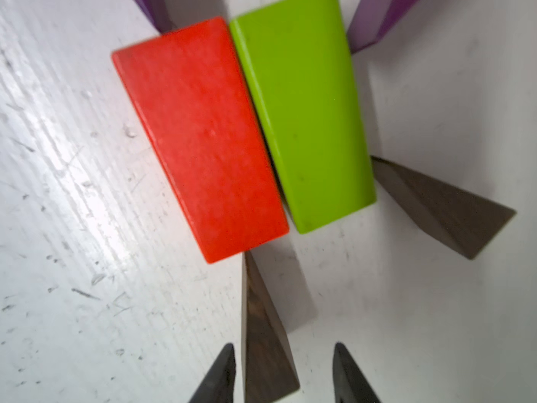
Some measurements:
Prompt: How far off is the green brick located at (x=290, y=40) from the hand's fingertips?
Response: 96 mm

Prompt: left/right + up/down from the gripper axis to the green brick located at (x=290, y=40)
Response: 1 mm to the right; 95 mm up

